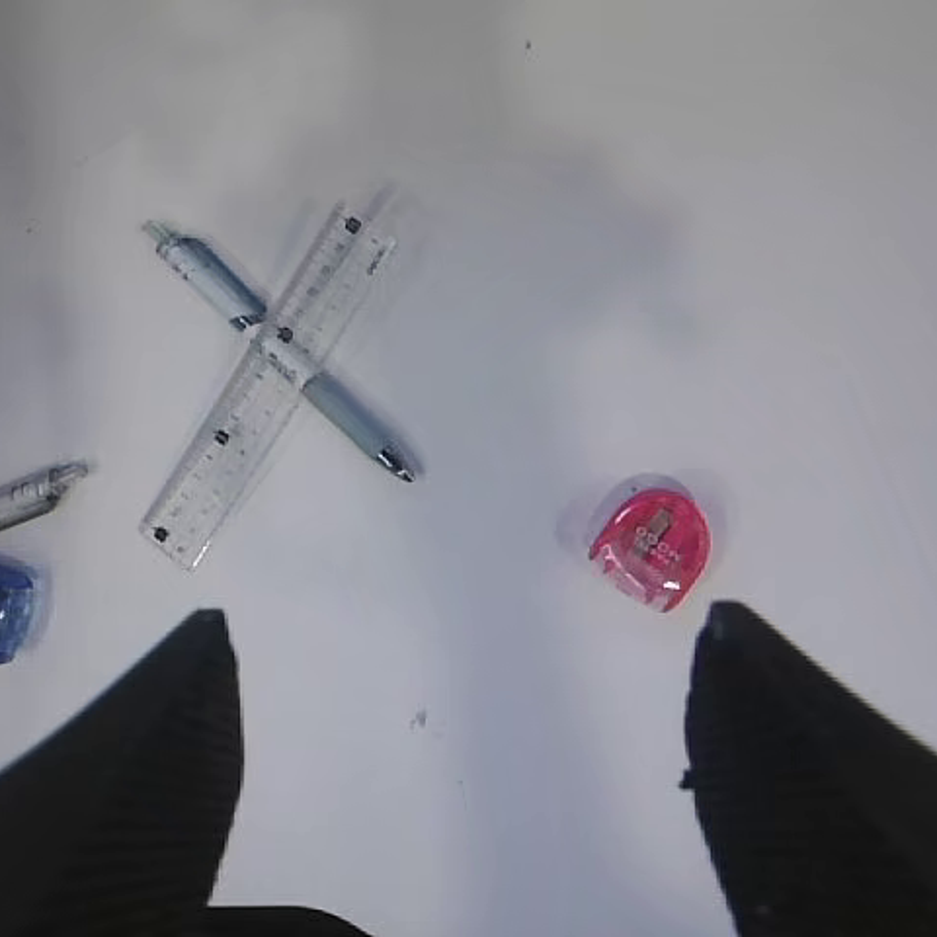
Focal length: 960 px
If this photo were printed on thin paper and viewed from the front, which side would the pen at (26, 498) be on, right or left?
left
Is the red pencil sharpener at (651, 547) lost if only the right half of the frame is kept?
no
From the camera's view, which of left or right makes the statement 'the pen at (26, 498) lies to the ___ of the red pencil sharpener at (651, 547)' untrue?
right
